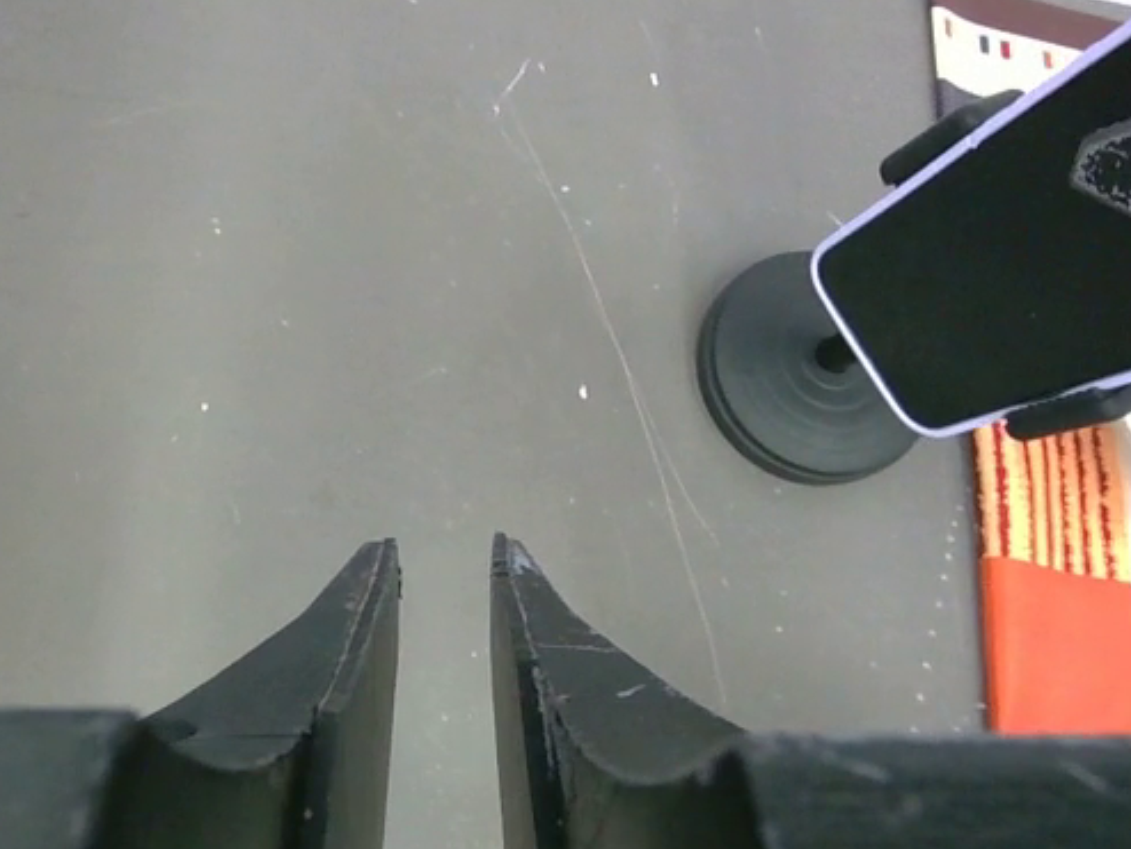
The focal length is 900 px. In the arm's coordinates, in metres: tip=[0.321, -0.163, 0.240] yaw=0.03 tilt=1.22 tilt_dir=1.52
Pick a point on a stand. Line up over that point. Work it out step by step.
Stand: pixel (811, 367)
Spot straight below the gripper: (333, 681)
Error right in the picture ≈ 0.216 m
Error up in the picture ≈ 0.145 m
Picture right, in the arm's axes = (cos(yaw), sin(yaw)) = (cos(0.03), sin(0.03)) = (1.000, 0.030)
Picture up, in the arm's axes = (-sin(yaw), cos(yaw)) = (-0.030, 1.000)
Move = error right × picture right + error up × picture up = 0.216 × (1.000, 0.030) + 0.145 × (-0.030, 1.000) = (0.212, 0.151) m
Target = tip + move = (0.321, -0.163) + (0.212, 0.151) = (0.533, -0.012) m
Distance to move = √(0.212² + 0.151²) = 0.260 m
Lined up before the move (within 0.02 m)? 0.260 ≥ 0.02, so no
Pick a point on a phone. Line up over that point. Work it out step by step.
Phone: pixel (1008, 266)
Spot straight below the gripper: (333, 681)
Error right in the picture ≈ 0.163 m
Error up in the picture ≈ 0.094 m
Picture right, in the arm's axes = (cos(yaw), sin(yaw)) = (cos(0.03), sin(0.03)) = (1.000, 0.030)
Picture up, in the arm's axes = (-sin(yaw), cos(yaw)) = (-0.030, 1.000)
Move = error right × picture right + error up × picture up = 0.163 × (1.000, 0.030) + 0.094 × (-0.030, 1.000) = (0.160, 0.099) m
Target = tip + move = (0.321, -0.163) + (0.160, 0.099) = (0.481, -0.064) m
Distance to move = √(0.160² + 0.099²) = 0.188 m
Lined up before the move (within 0.02 m)? 0.188 ≥ 0.02, so no
